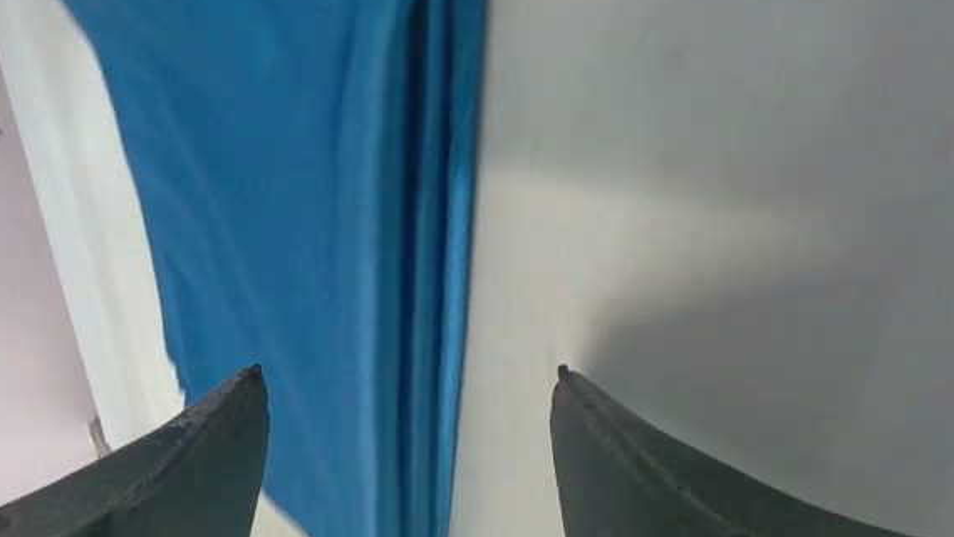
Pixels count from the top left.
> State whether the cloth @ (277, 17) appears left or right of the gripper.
left
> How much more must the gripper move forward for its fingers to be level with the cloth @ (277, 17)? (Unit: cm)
10.1
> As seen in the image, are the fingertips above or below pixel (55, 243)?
below
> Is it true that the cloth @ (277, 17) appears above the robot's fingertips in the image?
yes
